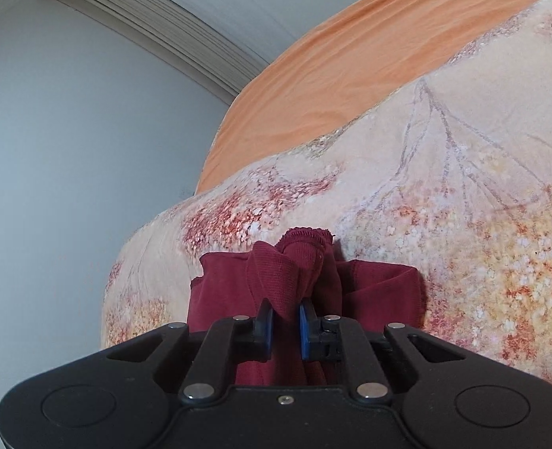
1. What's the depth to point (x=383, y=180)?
about 0.224 m
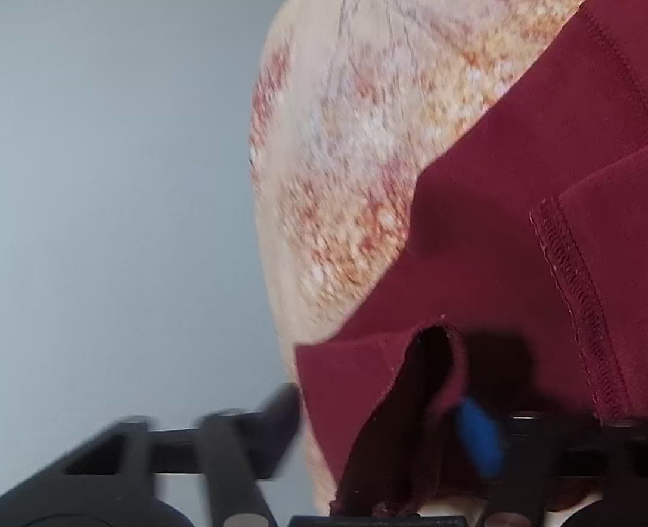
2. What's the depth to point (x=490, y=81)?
about 0.174 m
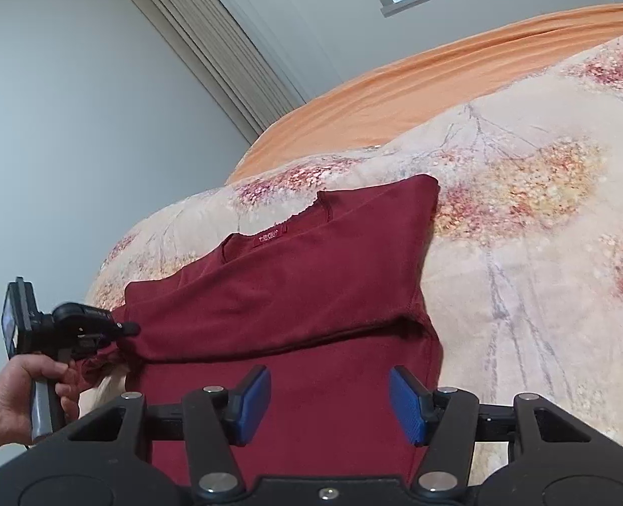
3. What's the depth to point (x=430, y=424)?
about 0.087 m
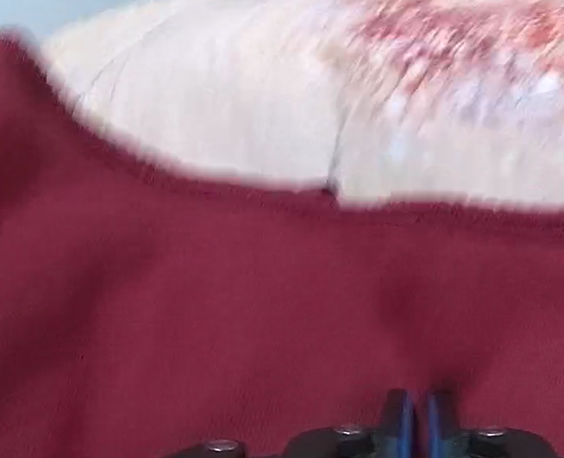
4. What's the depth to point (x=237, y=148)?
about 0.236 m
